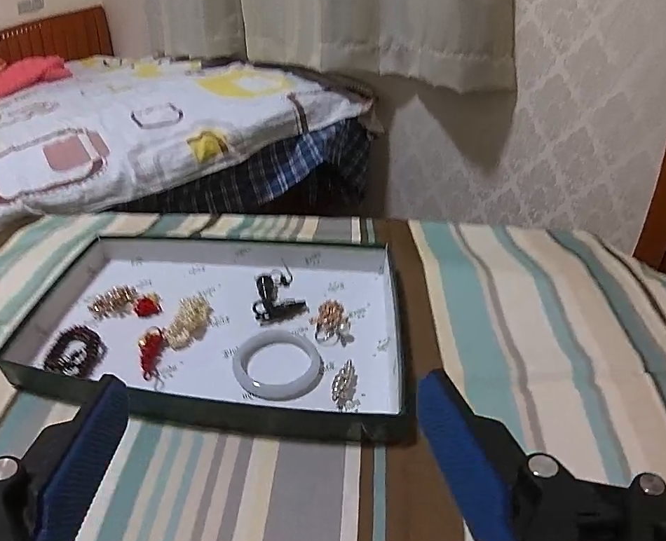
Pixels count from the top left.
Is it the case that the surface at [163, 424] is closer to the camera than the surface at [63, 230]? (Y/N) Y
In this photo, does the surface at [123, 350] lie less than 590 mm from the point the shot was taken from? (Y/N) Y
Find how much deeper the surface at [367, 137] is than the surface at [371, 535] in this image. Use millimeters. roughly 883 mm
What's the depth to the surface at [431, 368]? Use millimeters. roughly 343 mm
